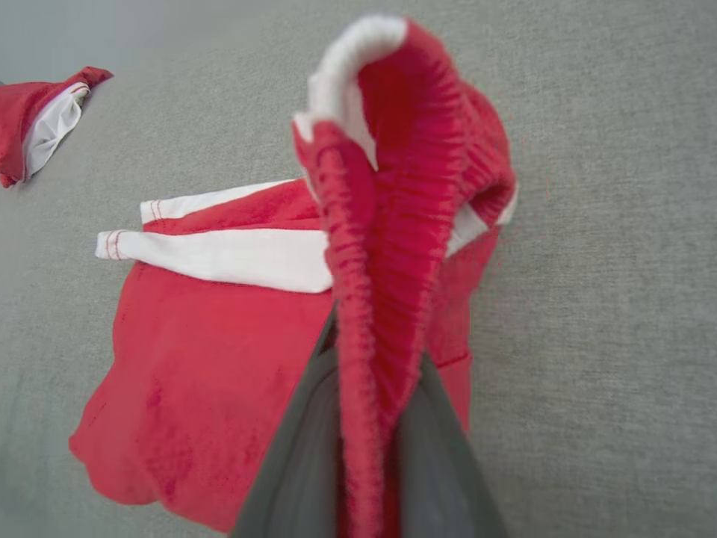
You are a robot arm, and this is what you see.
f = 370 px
Given the surface at x=126, y=159 and the surface at x=170, y=261, return the one closer to the camera. the surface at x=170, y=261
How far does the camera sit from the surface at x=690, y=21? (Unit: cm) No need to be exact. around 15 cm
I'm trying to tell which is farther from the camera, the surface at x=624, y=460 or the surface at x=552, y=99. the surface at x=552, y=99
